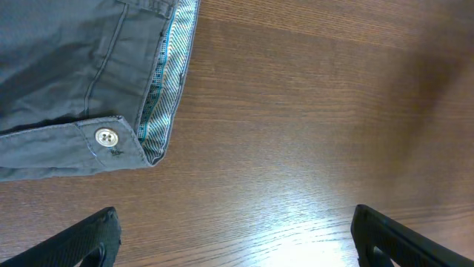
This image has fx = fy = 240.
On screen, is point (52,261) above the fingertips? No.
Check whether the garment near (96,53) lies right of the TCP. No.
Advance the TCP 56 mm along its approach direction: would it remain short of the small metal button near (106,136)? Yes.
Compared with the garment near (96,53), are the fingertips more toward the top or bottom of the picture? The fingertips are nearer the bottom of the picture than the garment near (96,53).
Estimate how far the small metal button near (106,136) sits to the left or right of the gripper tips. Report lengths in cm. Probably 9.2 cm left.
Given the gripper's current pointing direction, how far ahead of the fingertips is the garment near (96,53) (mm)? Approximately 125 mm.
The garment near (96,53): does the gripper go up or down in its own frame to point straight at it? Shift up.
